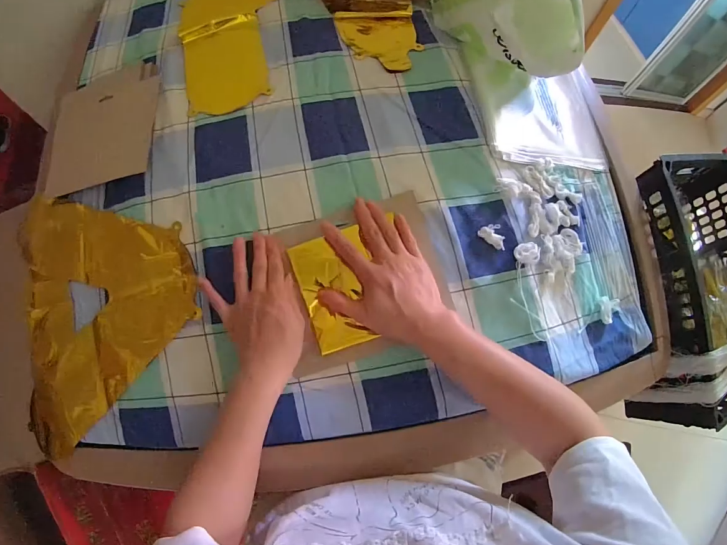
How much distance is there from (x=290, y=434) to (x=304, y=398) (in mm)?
43

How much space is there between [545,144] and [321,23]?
1.247 ft

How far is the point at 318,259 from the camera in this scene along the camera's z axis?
1.372 feet

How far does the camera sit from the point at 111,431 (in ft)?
1.185

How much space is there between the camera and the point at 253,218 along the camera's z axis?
42.8 cm

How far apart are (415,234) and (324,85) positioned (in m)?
0.237

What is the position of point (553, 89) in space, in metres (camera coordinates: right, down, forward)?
(0.309, -0.290, 0.508)

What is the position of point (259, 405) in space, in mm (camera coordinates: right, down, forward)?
(-99, 129, 345)

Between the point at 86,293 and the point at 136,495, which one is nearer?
the point at 86,293

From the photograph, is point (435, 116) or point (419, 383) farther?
point (435, 116)

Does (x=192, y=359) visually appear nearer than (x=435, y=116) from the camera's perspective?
Yes

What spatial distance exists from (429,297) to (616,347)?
0.927 ft

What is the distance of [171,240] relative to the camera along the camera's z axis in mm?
412

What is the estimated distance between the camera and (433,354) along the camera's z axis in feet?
1.223

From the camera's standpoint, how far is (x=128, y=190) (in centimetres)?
42.4

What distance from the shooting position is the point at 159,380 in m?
0.379

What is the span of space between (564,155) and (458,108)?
16.9cm

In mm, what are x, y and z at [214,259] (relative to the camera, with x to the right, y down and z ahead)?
(-168, -15, 412)

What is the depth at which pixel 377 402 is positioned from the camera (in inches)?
15.48

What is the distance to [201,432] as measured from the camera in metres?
0.373

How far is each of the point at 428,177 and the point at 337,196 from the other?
0.113 meters
